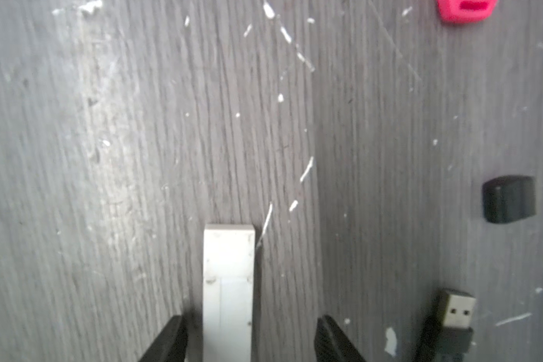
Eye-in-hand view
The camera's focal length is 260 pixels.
> Operator question: how far should I jog the arm left/right and up/down to center on the small rounded black cap seen at column 508, row 198?
9.3 cm to the right; 3.9 cm up
> What's the camera depth reading for the short black USB drive seen at column 445, row 342?
Approximately 10.2 cm
> The flat white rectangular USB stick seen at column 228, row 266: left or right of the hand?
Left
> What translation, sideways and vertical only, points the jaws at the short black USB drive seen at column 445, row 342?
7.4 cm to the right; 1.1 cm down
